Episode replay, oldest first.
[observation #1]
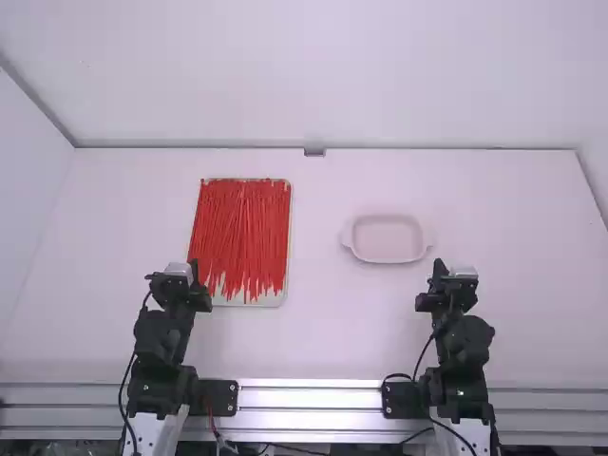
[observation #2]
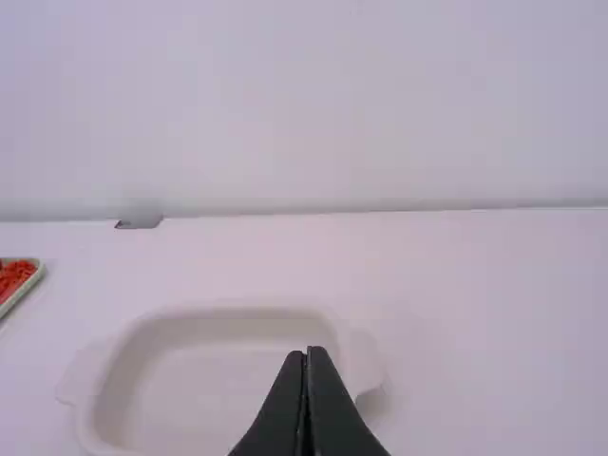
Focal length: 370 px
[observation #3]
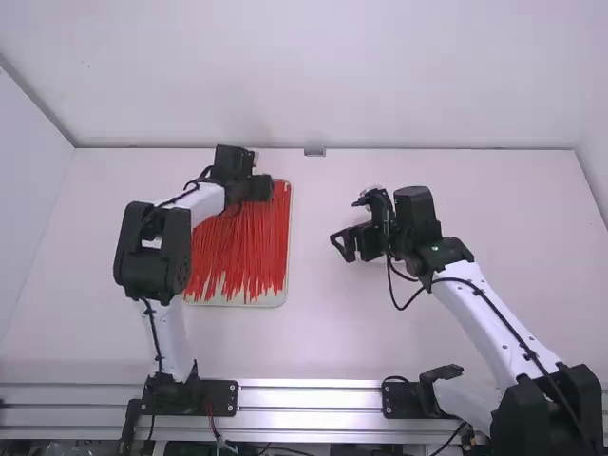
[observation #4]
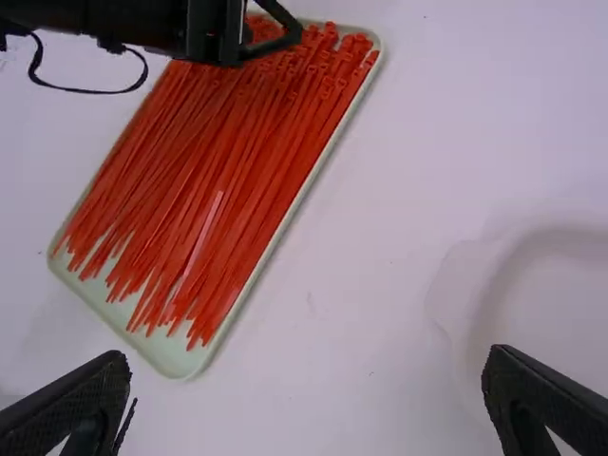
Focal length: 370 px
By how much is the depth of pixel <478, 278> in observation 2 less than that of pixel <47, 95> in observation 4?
12.4 centimetres
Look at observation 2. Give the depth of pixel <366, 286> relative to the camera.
approximately 42.4 centimetres
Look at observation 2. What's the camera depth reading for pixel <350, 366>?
approximately 28.0 centimetres
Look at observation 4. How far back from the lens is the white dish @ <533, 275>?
approximately 25.1 centimetres
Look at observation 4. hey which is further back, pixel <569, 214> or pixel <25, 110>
pixel <25, 110>
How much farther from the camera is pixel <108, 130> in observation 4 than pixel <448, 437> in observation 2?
20.2 centimetres
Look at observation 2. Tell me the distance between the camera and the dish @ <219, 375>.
approximately 32.3 centimetres
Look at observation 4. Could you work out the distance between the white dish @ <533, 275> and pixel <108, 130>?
approximately 49.2 centimetres
